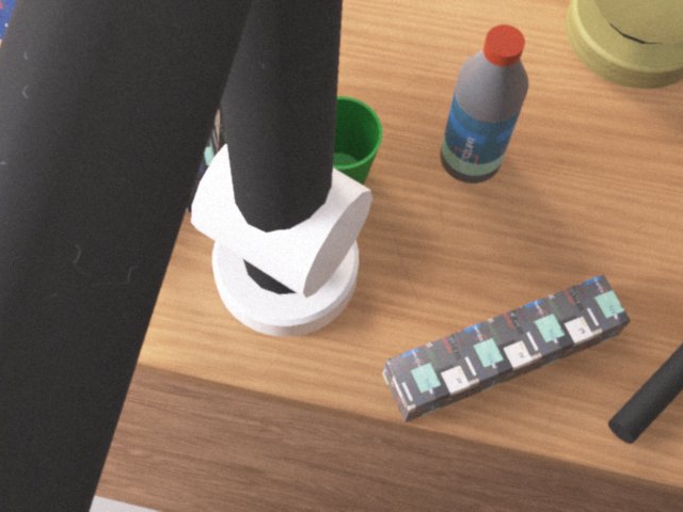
From where the picture was taken, the point at <353, 386> is about 79.2 centimetres away.
Of the point at <155, 177> and the bottle at <486, 107>, the shallower in depth is the point at <155, 177>.
The distance separating the box at <504, 348> and the point at <349, 25> is roughly 37.4 centimetres.
The difference in camera distance, the point at <349, 25> minus the box at <504, 348>, is 17.7 centimetres.
